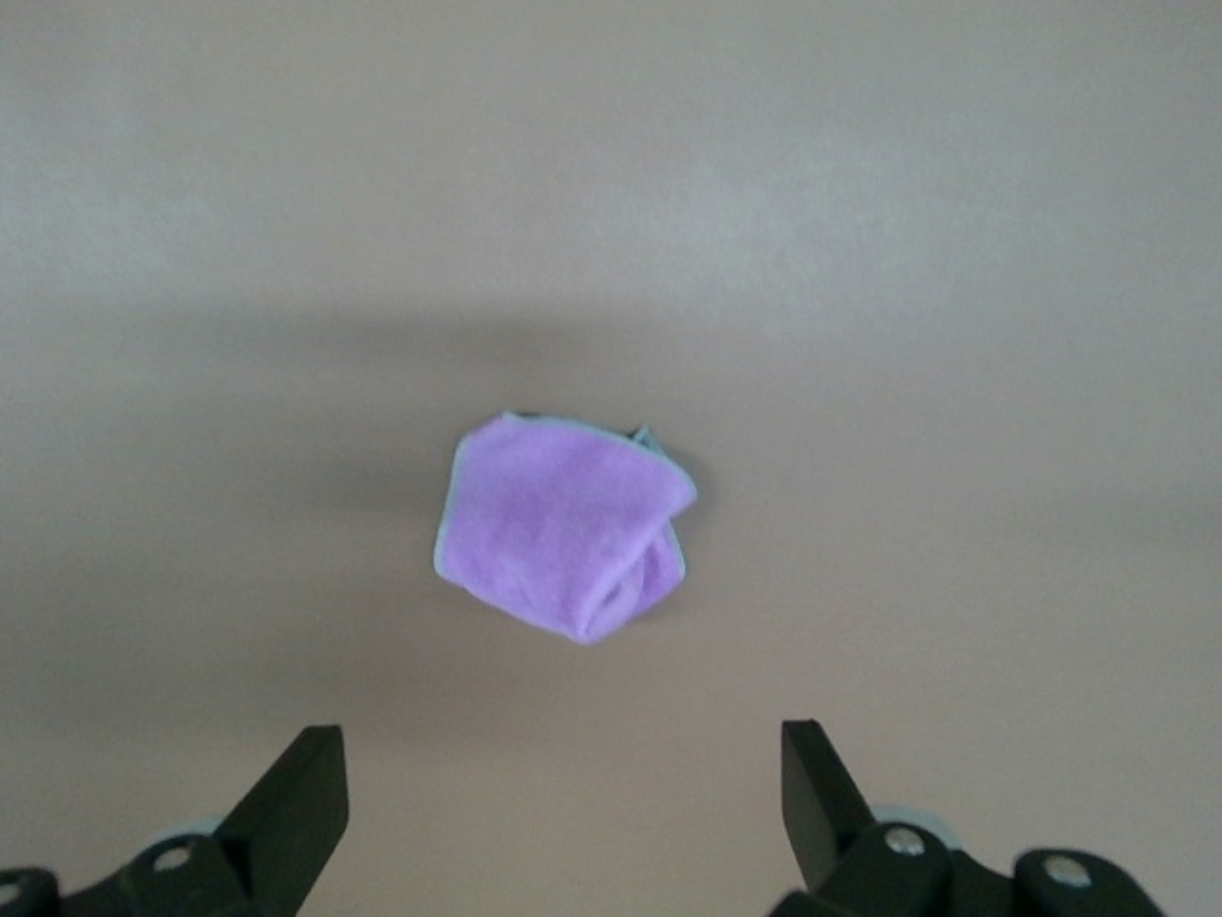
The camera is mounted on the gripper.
**Question:** Tell me the width of the towel in the real world.
**Answer:** 15.9 centimetres.

